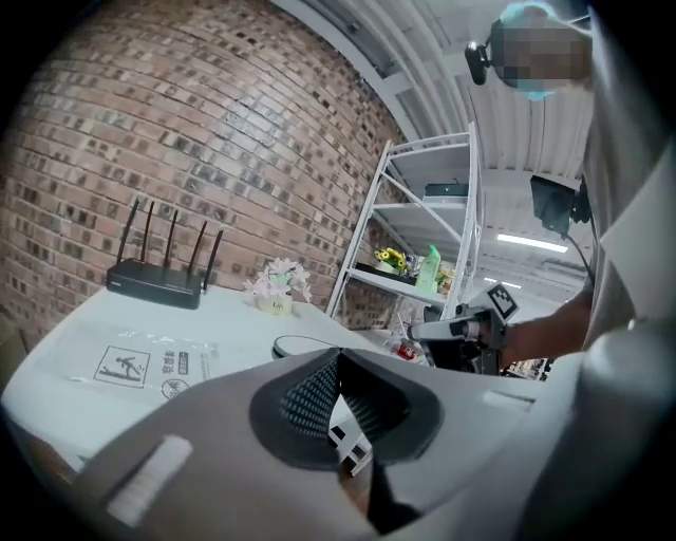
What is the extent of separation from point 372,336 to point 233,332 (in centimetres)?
102.9

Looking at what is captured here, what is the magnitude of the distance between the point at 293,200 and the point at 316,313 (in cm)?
53.2

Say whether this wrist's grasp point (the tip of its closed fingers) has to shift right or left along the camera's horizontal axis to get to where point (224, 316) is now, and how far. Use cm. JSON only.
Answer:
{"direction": "left", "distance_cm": 31.4}

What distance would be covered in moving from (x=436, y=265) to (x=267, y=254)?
76.9 centimetres

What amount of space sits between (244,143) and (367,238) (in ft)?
2.840

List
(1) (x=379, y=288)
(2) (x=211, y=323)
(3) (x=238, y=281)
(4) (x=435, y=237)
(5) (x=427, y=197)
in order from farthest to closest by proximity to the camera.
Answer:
(1) (x=379, y=288) → (4) (x=435, y=237) → (5) (x=427, y=197) → (3) (x=238, y=281) → (2) (x=211, y=323)

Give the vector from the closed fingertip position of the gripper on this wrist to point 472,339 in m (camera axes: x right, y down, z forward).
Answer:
(0.199, 0.059, 0.081)

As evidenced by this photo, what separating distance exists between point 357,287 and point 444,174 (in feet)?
3.270

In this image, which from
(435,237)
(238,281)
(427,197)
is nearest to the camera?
(238,281)

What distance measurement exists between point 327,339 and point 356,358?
0.437 metres

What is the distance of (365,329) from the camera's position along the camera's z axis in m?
1.308

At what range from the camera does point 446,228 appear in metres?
0.577

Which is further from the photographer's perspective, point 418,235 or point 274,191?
point 418,235

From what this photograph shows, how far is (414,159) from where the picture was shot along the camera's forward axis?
34.34 inches

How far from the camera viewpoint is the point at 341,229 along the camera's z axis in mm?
902

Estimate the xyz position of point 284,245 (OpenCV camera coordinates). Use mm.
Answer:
(-245, -98, 699)

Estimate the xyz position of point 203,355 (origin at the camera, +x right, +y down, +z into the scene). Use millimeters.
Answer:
(-236, 155, 207)

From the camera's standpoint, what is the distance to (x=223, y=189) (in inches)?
18.97

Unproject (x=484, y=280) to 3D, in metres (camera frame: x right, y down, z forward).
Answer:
(3.863, 0.358, 3.351)

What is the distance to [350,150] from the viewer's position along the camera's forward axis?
2.672ft

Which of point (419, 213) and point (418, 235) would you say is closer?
point (419, 213)

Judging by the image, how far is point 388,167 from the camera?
3.345 feet

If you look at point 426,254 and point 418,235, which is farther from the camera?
point 426,254

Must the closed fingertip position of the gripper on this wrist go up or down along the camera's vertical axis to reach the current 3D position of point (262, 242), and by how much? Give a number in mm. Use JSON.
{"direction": "up", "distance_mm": 157}

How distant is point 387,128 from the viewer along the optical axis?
982 mm

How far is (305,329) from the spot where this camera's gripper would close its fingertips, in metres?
0.445

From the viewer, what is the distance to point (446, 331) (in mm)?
195
